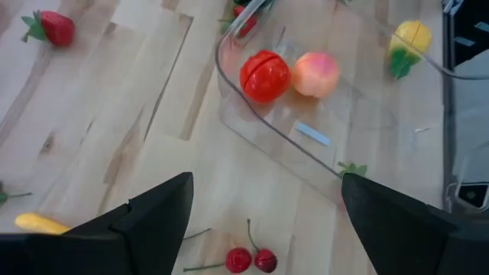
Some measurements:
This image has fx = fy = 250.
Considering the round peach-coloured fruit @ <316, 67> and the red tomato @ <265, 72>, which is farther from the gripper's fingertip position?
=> round peach-coloured fruit
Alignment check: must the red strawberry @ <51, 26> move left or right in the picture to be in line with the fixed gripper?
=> right
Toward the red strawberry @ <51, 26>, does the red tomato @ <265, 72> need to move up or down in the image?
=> up
